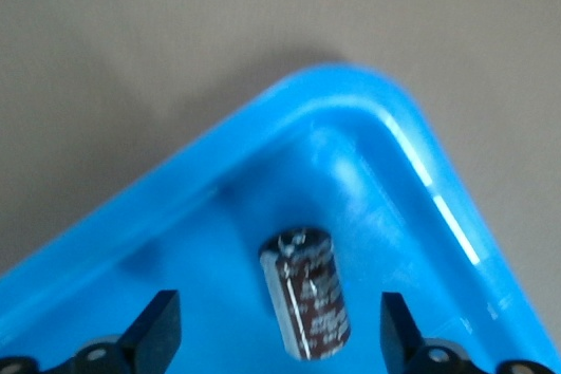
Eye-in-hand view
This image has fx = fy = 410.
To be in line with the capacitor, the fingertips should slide 0.4 inches right.
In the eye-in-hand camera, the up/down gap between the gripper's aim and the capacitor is 0.5 inches up.
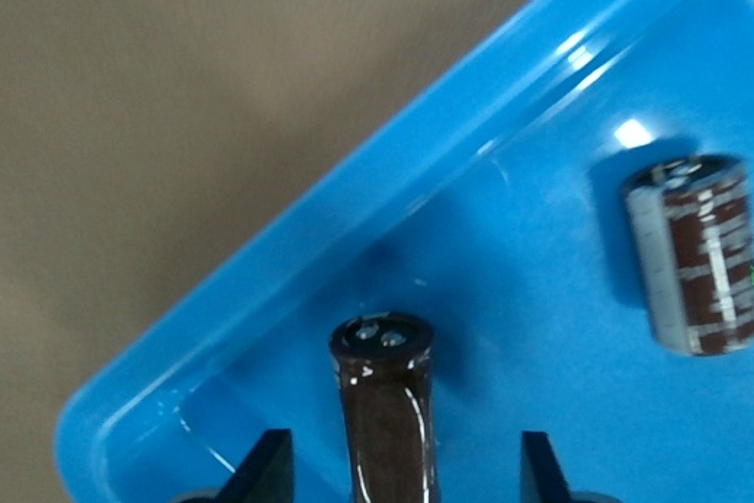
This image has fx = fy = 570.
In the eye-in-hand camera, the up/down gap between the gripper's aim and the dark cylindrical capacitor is 0.8 inches up.
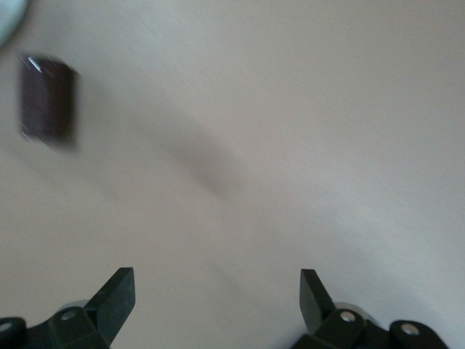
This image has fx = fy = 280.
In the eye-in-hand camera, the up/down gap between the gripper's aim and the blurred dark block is 4.6 inches up.
